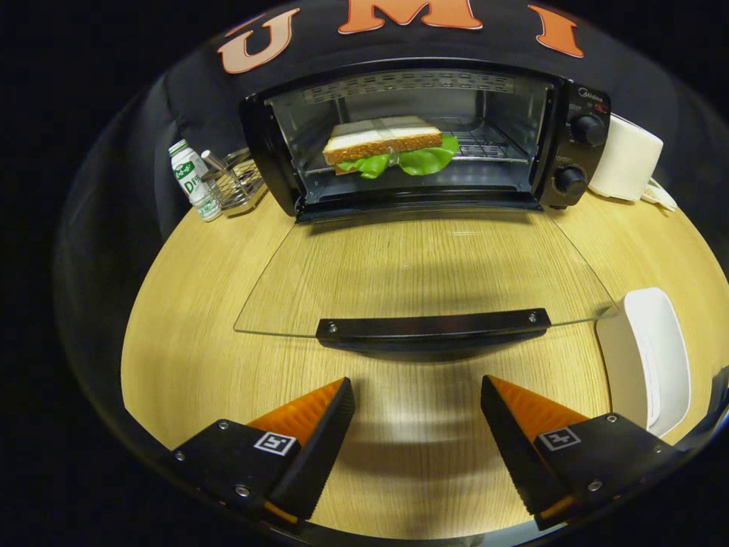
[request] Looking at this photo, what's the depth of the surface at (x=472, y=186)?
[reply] about 22.6 centimetres
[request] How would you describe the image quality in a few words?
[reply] Fairly clear, with strong fisheye distortion and dark edges.
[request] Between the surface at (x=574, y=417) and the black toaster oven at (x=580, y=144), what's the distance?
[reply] about 25.4 centimetres
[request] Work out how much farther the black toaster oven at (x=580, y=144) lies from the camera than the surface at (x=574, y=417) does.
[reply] about 7.3 centimetres
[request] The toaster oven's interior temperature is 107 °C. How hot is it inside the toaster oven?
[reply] It is 107 °C inside the toaster oven.
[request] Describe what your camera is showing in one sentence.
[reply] Two gripper fingers with orange inner faces reach over a wooden table towards an open black toaster oven with a sandwich inside, with a bottle and some white objects around it.
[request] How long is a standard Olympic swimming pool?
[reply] A standard Olympic swimming pool is 50 metres long.
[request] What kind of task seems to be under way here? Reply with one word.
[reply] Toasting
